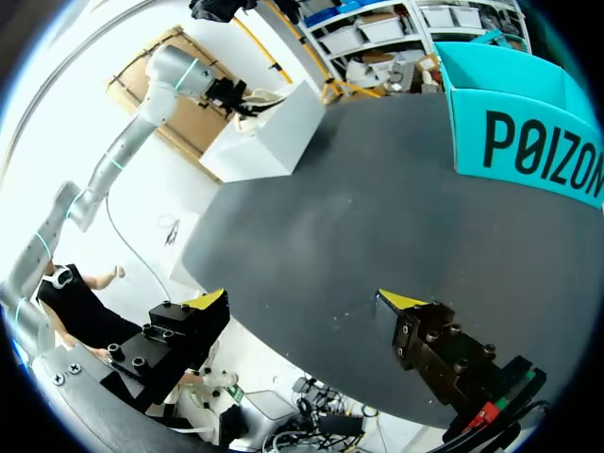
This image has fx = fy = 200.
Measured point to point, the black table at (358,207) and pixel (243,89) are 16.9 in apart.
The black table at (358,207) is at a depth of 13.3 in.
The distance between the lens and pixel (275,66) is 45.6 in.
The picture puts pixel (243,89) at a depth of 17.0 in.
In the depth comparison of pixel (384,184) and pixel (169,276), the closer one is pixel (384,184).
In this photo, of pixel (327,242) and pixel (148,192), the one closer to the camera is pixel (327,242).
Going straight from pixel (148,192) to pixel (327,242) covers 56.8 in.
